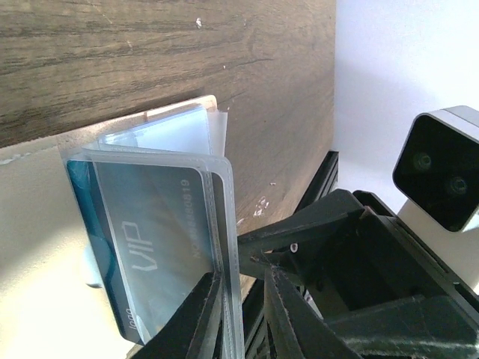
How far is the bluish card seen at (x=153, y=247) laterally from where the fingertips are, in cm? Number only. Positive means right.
-3
